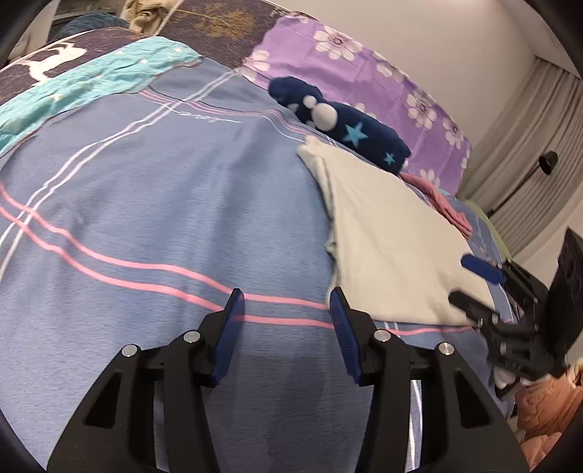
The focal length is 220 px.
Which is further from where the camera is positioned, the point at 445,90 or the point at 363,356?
the point at 445,90

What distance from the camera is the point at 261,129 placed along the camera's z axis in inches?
10.78

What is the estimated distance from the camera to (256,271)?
0.465ft

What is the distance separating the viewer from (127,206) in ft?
0.432

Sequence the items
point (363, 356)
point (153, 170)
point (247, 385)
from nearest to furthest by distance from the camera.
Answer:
point (363, 356) → point (247, 385) → point (153, 170)

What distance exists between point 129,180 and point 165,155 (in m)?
0.052

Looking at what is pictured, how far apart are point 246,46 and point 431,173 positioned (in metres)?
1.189

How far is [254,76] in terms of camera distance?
740mm

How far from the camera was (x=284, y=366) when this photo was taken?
0.106 metres

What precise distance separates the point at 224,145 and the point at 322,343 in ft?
0.681

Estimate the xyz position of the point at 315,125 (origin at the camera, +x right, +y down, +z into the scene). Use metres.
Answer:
(0.060, -0.251, 0.460)

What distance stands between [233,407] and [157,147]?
235 mm

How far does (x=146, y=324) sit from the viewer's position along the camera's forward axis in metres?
0.091

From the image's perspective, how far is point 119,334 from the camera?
0.081 metres

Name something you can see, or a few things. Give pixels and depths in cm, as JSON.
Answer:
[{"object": "blue bedspread", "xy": [146, 218], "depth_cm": 13.2}]

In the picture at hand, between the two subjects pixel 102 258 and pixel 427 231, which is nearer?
pixel 102 258

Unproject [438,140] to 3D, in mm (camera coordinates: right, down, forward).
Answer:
(892, -565, 1020)

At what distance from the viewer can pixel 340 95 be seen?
863mm
